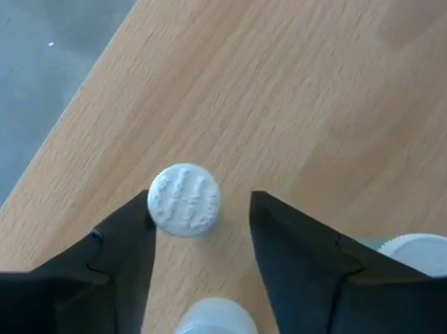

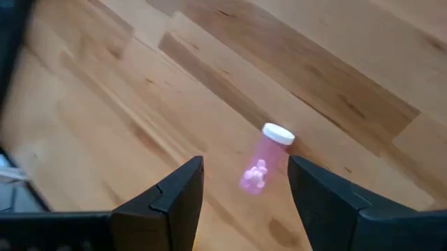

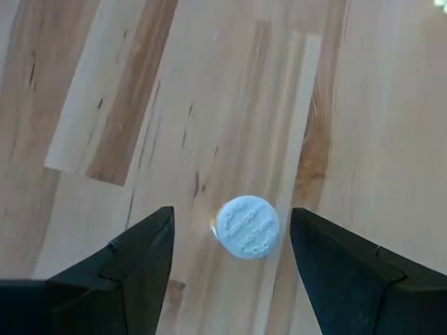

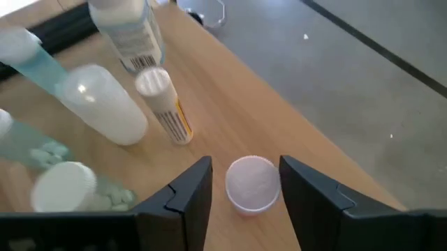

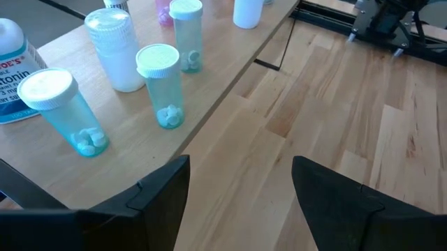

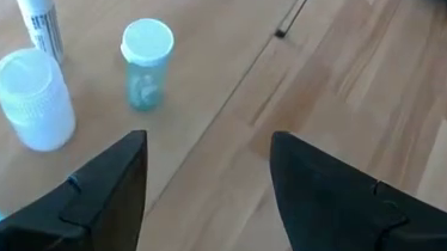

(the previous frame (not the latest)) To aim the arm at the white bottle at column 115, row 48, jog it 90 mm to the left and 54 mm up.
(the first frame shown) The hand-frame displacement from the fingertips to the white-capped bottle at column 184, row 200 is 8 mm to the left, 16 mm up and 25 mm back.
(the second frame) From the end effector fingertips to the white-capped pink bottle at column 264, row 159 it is 108 mm.
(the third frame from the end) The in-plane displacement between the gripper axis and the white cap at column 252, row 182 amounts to 1 mm to the right and 5 mm down.
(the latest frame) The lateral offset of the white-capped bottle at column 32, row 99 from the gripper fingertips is 78 mm to the left.
